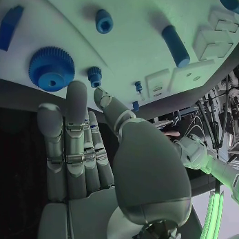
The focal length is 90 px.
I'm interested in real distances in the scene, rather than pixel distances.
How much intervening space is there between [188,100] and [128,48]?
0.50m

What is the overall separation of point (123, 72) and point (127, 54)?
38 millimetres

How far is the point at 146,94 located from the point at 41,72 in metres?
0.24

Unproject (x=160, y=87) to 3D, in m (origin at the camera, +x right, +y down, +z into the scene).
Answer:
(0.105, -0.068, 0.221)

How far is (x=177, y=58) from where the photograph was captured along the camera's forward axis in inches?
2.94

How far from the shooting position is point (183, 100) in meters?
0.41

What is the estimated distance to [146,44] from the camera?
10.6 cm

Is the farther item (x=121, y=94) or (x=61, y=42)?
(x=121, y=94)

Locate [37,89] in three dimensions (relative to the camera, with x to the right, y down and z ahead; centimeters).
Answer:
(-14.2, -4.7, 12.2)

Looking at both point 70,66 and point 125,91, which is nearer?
point 70,66

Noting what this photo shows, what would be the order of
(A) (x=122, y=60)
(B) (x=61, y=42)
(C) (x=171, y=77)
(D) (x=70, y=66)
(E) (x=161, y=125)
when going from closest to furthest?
1. (B) (x=61, y=42)
2. (D) (x=70, y=66)
3. (A) (x=122, y=60)
4. (C) (x=171, y=77)
5. (E) (x=161, y=125)

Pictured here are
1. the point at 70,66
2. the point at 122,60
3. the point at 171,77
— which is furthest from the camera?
the point at 171,77

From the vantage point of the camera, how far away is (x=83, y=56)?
10.5cm

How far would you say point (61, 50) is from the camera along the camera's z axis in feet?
0.27

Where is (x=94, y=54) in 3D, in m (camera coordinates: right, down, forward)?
(-0.032, -0.068, 0.108)

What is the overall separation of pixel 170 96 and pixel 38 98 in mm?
397

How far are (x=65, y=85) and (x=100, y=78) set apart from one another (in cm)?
5.0

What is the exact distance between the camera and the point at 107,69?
0.14 m

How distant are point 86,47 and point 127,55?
55 mm

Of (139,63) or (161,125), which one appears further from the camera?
(161,125)

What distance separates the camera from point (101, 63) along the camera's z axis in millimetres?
125

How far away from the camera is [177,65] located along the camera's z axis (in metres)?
0.08

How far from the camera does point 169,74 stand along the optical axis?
180 millimetres
